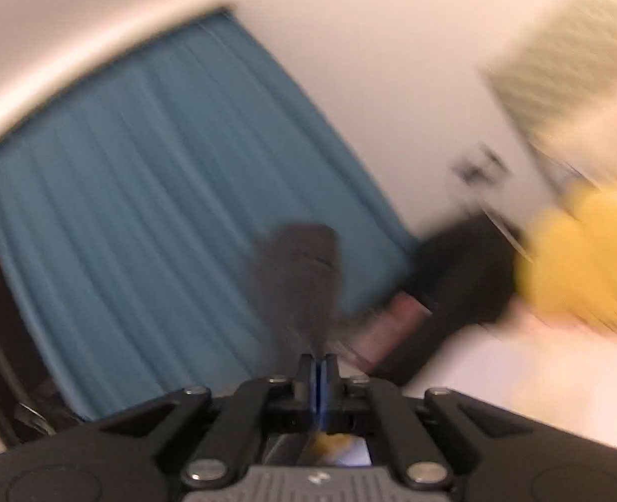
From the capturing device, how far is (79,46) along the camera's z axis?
56.38 inches

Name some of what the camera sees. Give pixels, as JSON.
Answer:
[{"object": "black garment", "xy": [298, 276]}]

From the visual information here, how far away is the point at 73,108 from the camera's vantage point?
4.897 ft

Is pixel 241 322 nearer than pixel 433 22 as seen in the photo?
No

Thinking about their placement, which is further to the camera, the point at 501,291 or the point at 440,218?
the point at 440,218

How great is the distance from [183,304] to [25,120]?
130.9cm

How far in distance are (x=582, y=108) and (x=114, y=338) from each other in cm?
171.4

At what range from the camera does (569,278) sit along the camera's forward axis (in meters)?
0.500

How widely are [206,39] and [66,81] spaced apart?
0.780 metres

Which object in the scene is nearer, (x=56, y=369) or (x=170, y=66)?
(x=56, y=369)

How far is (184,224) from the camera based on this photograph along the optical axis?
1.538 meters

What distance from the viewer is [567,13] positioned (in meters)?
0.452

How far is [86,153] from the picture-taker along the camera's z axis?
1.479 metres

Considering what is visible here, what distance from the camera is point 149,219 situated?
4.943 feet

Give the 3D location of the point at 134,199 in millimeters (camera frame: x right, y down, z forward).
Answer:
(-765, -234, 1503)

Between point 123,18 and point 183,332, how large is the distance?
1632mm

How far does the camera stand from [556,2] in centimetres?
47.2

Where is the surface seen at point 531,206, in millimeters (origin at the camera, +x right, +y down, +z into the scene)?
(701, -151, 1020)
